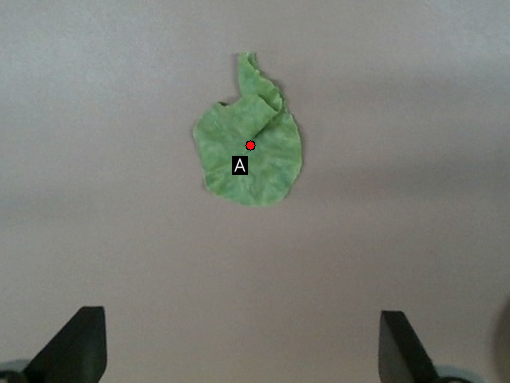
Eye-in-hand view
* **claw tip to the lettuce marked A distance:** 12 inches.
